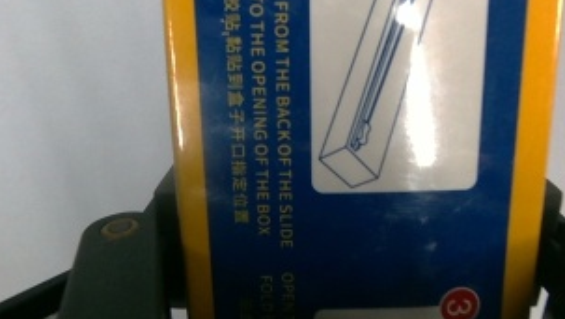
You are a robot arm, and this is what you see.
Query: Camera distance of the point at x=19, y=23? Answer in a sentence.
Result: The z-distance from the camera to the point at x=19, y=23 is 14.5 centimeters.
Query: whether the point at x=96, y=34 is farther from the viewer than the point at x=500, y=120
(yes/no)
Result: yes
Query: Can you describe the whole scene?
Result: A glossy blue package with yellow-orange borders fills much of the view, with sideways English and Chinese instructions and a line drawing of a long box on a white panel. A red circle with a white number 3 is near the bottom. Dark gripper parts show on both sides, and the background is a plain pale grey.
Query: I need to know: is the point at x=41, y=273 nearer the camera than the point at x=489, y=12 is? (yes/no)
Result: no
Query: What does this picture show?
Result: A close-up of a blue printed package with yellow edges, held in front of a dark gripper against a pale background.
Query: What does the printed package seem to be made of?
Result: Glossy printed cardboard
